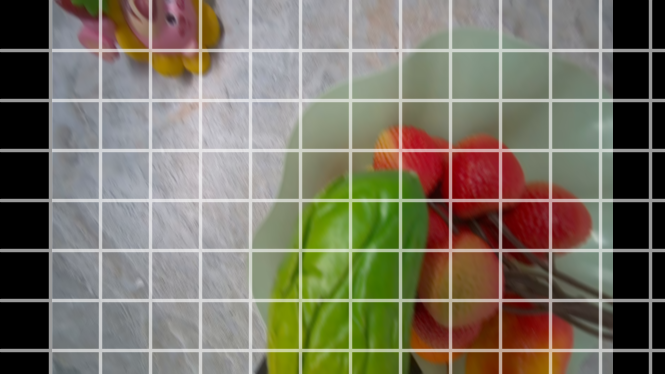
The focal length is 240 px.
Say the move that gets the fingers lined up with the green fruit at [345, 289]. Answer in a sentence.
The horizontal and vertical correction to target the green fruit at [345, 289] is 0.1 centimetres to the right and 4.8 centimetres up.

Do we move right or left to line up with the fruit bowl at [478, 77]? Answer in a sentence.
To line up with the fruit bowl at [478, 77], the gripper must shift right.

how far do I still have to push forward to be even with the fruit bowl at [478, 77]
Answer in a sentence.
Only counting the approach direction, the fruit bowl at [478, 77] is forward of the fingertip plane by 8.4 centimetres.

